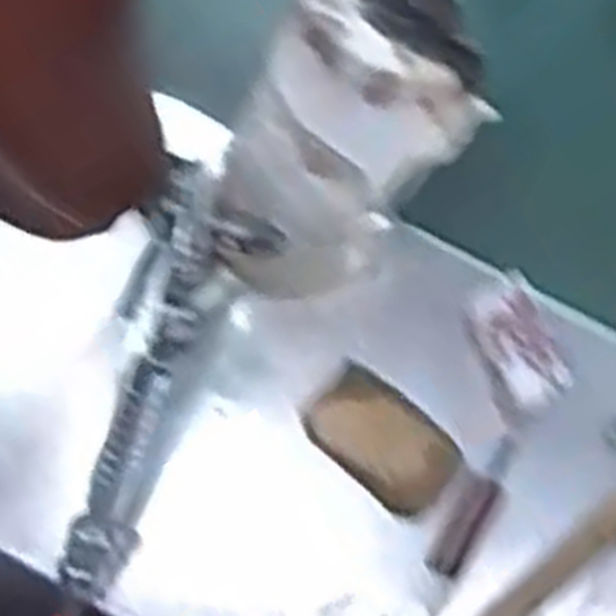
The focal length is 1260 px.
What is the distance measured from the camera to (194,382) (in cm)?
60.9

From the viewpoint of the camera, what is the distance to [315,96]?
1.655 ft

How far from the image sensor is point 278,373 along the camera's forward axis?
2.064 ft

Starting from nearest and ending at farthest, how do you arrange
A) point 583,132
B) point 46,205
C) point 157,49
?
point 46,205
point 157,49
point 583,132

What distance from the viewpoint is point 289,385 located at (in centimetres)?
62.8

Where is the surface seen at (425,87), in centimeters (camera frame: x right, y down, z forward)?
(4.7, -8.8, 49.9)

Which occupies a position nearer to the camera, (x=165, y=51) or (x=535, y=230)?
(x=165, y=51)

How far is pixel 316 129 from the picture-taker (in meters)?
0.508

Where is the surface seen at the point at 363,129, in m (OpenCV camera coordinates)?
(0.023, -0.072, 0.504)

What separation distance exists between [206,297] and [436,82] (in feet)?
0.570

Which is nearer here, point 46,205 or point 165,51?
point 46,205

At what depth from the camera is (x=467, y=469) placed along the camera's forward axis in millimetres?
583

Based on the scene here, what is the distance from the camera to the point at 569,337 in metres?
0.596

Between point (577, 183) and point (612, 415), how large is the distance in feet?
1.028

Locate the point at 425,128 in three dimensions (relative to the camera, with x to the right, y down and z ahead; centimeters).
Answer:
(4.9, -7.4, 51.7)

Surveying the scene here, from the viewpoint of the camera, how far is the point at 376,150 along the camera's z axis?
517 millimetres

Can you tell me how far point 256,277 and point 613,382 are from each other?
17.7 centimetres

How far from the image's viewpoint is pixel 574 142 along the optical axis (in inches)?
33.67

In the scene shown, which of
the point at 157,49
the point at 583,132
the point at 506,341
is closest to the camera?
the point at 506,341

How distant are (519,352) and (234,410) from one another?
147 mm

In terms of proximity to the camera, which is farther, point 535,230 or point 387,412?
point 535,230

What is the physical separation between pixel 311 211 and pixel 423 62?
0.282 feet

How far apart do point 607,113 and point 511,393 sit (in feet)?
1.132
